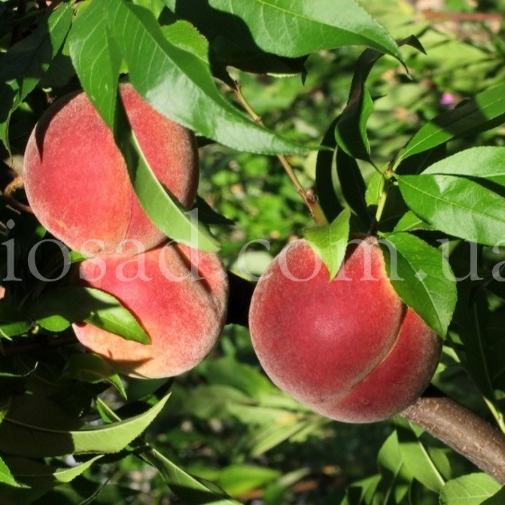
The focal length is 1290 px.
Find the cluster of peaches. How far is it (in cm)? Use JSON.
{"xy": [189, 283], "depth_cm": 49.4}
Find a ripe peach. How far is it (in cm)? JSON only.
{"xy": [341, 334], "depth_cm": 48.7}
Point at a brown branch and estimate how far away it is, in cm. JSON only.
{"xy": [465, 434], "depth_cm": 53.2}
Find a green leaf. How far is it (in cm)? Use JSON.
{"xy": [63, 430], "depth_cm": 49.1}
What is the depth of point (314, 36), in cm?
41.6
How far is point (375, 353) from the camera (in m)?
0.491
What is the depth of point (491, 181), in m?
0.478
